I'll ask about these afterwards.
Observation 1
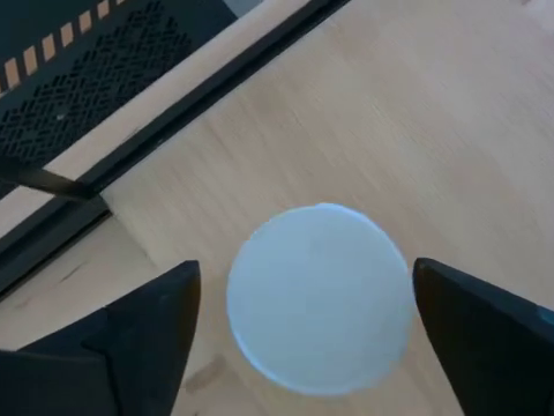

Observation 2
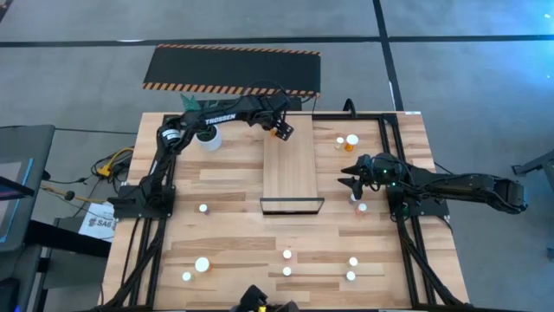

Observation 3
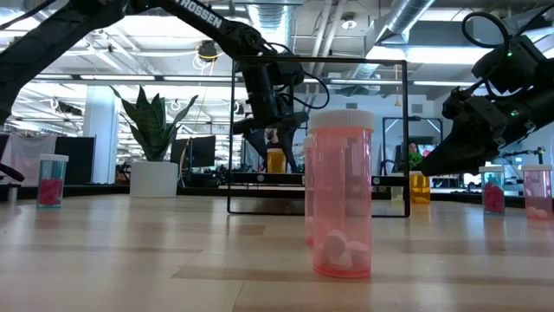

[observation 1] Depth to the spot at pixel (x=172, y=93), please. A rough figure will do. 194 mm
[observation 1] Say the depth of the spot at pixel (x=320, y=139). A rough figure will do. 163 mm
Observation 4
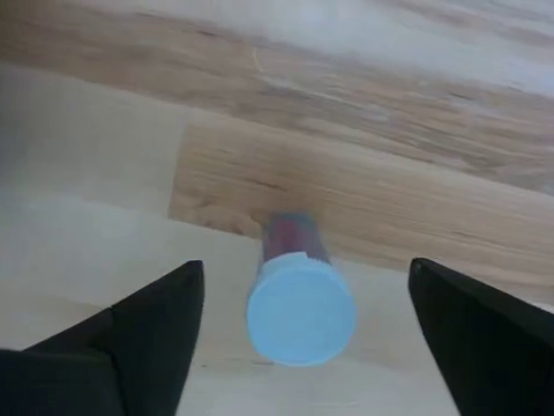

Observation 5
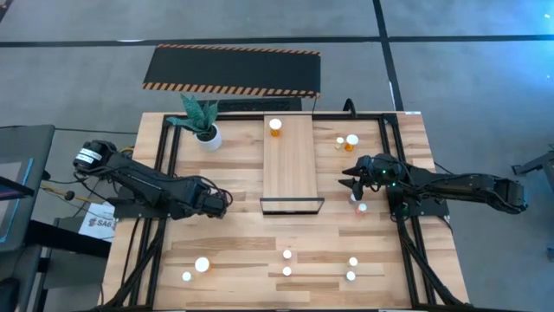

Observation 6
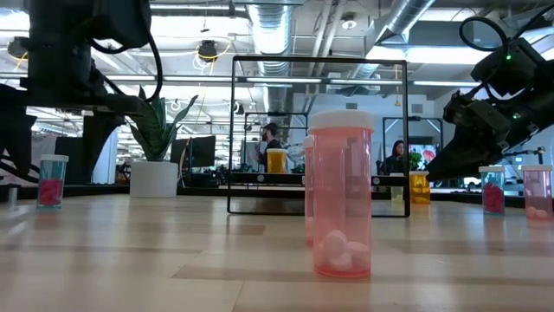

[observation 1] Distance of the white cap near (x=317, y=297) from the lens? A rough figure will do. 91 mm
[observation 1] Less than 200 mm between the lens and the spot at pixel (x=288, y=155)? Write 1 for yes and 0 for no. 1
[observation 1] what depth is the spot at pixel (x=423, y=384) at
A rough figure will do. 149 mm
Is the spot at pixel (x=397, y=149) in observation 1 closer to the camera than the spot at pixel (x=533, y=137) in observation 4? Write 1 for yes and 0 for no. 0
